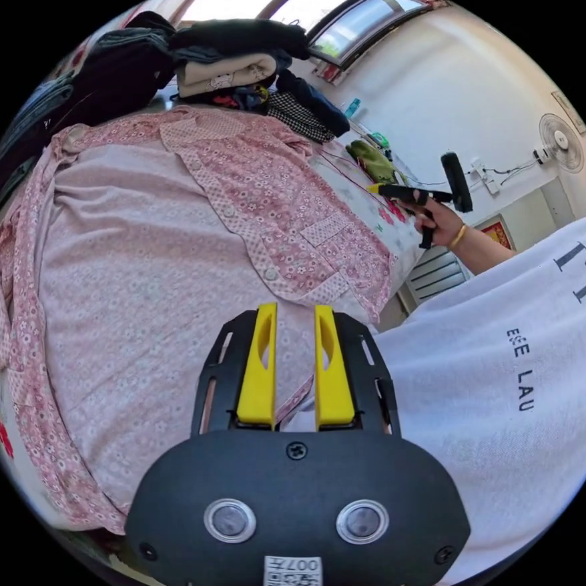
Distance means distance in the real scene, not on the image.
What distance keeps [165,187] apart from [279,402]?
336 millimetres

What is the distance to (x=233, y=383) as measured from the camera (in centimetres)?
7.0

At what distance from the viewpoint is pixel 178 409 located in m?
0.145

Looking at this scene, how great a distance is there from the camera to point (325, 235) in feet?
1.105

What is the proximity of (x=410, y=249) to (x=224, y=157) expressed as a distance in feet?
1.933

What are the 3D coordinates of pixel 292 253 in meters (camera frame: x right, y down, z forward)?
(-0.001, -0.060, 0.283)

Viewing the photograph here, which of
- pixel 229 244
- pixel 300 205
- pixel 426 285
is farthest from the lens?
pixel 426 285

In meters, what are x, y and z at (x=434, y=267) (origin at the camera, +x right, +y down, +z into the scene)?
(1.260, -0.245, 1.399)

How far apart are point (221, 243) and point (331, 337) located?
0.204m

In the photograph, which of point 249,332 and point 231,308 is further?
point 231,308

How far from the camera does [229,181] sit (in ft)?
0.869

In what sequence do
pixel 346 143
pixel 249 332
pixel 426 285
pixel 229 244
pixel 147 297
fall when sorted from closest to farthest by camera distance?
pixel 249 332, pixel 147 297, pixel 229 244, pixel 346 143, pixel 426 285

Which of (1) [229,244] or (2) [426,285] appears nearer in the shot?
(1) [229,244]

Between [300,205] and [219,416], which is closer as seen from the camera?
[219,416]

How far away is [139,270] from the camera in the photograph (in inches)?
7.10

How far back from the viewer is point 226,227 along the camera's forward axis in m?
0.251

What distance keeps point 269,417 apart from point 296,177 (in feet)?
1.369

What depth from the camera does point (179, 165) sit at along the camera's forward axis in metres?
0.242

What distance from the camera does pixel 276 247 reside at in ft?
0.898

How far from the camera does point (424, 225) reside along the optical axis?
0.977ft

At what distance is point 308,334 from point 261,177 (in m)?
0.286

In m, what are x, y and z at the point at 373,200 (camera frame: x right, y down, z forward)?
(0.264, -0.312, 0.555)

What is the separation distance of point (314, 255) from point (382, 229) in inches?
12.57
